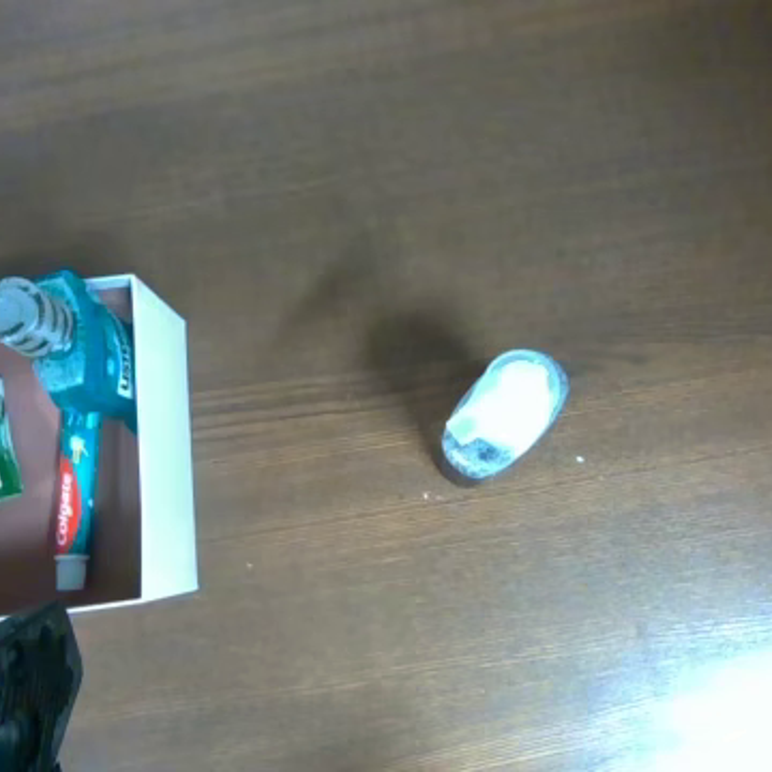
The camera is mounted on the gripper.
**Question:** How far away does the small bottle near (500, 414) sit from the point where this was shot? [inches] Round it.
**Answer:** About 13in from the camera.

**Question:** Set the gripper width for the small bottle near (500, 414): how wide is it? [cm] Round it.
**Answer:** Best guess: 4cm.

